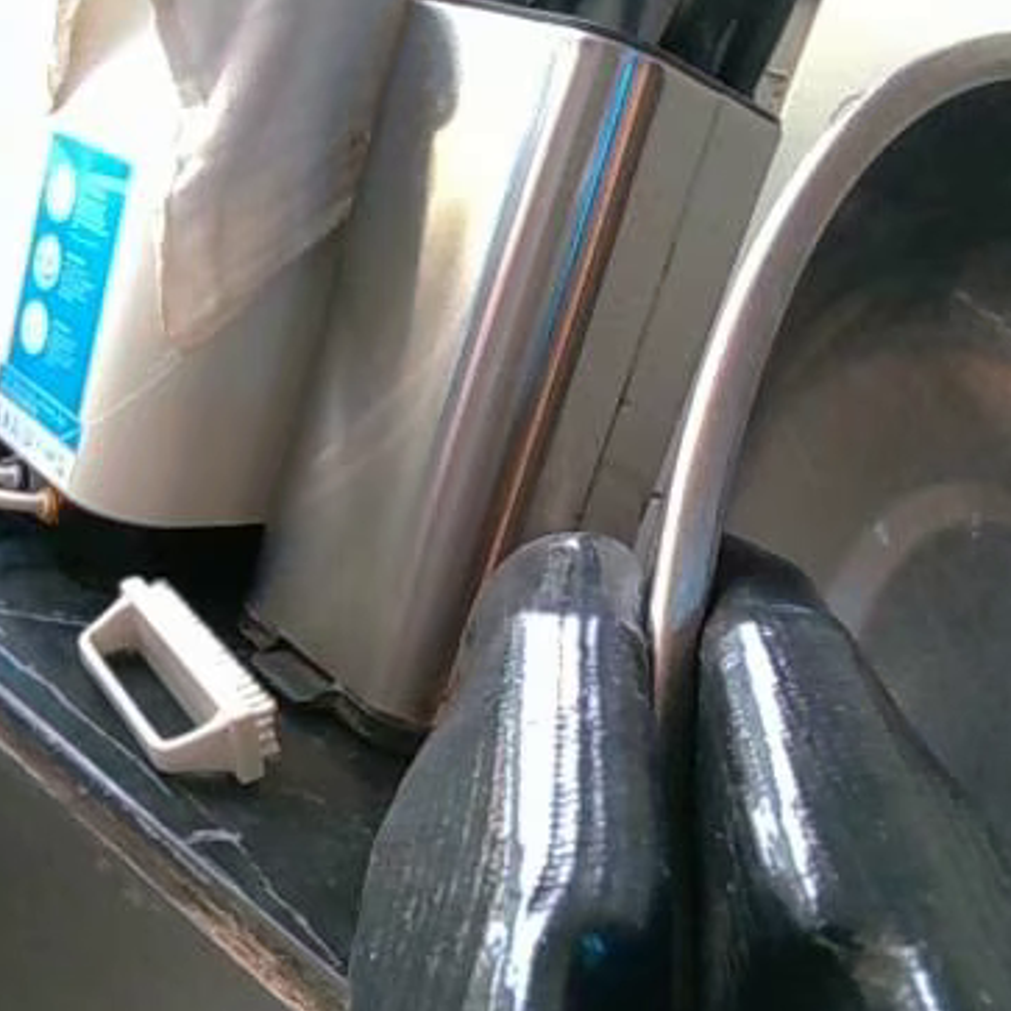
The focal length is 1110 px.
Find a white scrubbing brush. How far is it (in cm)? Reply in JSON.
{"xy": [179, 686], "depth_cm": 33.1}
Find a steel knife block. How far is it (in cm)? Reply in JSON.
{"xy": [491, 371], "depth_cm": 34.4}
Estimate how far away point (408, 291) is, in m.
0.357
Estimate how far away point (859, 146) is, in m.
0.100
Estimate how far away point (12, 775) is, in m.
0.310
